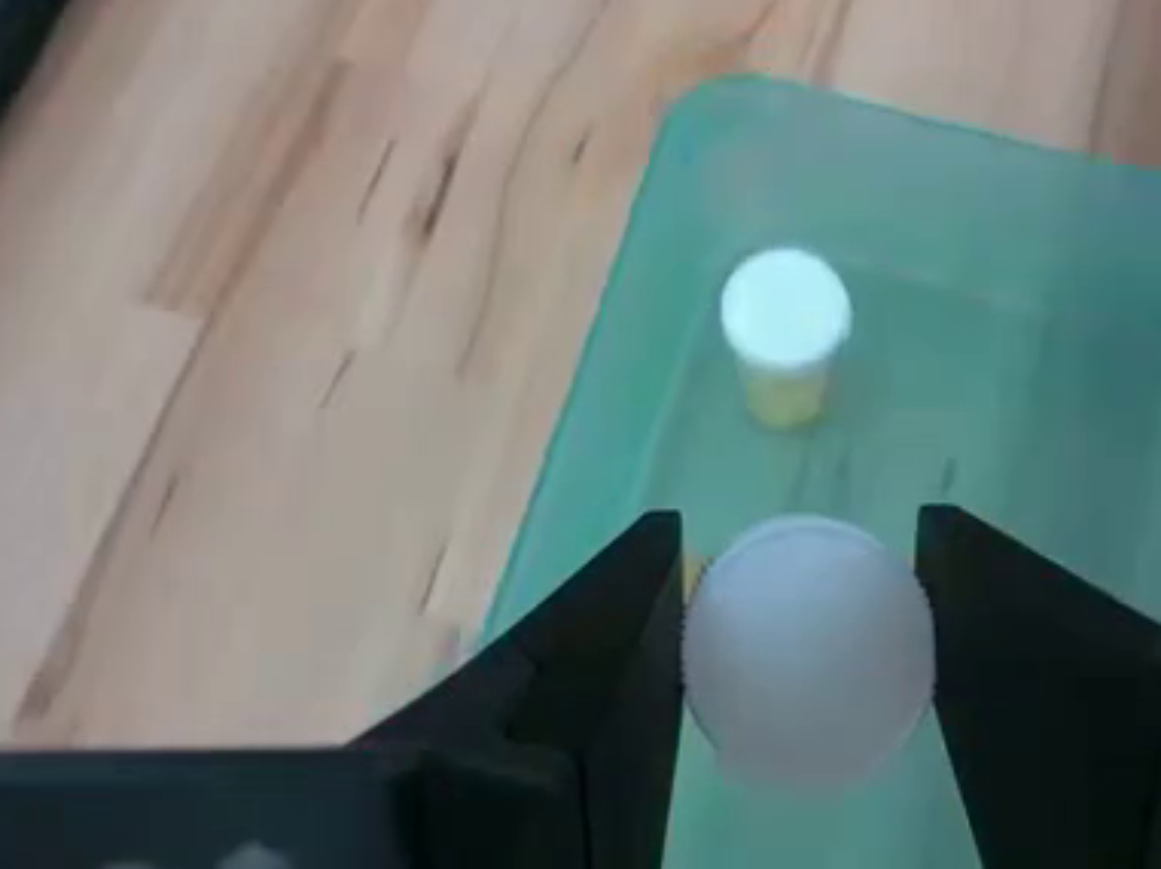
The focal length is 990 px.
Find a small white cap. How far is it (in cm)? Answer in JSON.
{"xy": [781, 300], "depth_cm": 20.5}
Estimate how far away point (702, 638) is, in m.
0.09
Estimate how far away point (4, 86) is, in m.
0.31
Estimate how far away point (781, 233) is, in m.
0.28
